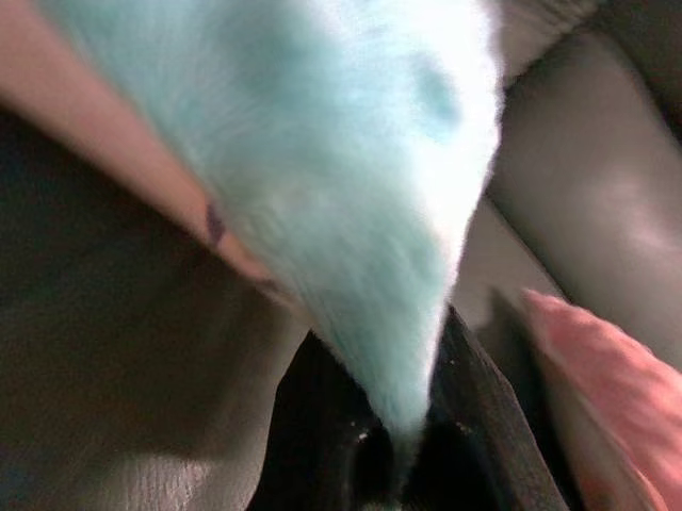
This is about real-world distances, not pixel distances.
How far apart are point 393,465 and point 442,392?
1.3 centimetres

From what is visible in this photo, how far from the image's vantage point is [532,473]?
0.058m

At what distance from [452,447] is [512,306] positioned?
1.069 ft

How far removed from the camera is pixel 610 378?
0.243 m

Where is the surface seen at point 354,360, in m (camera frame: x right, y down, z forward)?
(0.002, 0.016, 0.062)

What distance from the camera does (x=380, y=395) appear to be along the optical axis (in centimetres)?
6.1

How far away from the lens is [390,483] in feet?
0.207

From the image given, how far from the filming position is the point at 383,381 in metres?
0.061

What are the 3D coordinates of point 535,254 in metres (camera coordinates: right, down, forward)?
(0.269, 0.004, 0.577)

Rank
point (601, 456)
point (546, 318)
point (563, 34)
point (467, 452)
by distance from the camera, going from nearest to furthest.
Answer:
point (467, 452) → point (601, 456) → point (546, 318) → point (563, 34)

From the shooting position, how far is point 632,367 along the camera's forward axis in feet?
0.793

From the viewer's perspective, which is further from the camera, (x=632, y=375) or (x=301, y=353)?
(x=632, y=375)

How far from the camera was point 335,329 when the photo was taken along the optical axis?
6.2 centimetres

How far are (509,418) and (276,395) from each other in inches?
1.37

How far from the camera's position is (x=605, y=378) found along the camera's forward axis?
9.66 inches

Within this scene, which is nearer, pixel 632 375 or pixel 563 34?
pixel 632 375

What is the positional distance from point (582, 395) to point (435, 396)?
0.800 ft

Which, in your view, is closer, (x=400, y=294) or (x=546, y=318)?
(x=400, y=294)

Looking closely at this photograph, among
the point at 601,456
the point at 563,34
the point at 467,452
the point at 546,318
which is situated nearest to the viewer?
the point at 467,452

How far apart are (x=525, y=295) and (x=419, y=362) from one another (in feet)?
1.026

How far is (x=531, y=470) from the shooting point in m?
0.058

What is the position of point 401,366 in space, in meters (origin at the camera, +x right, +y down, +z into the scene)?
(0.009, 0.017, 0.061)

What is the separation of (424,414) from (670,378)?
9.44 inches
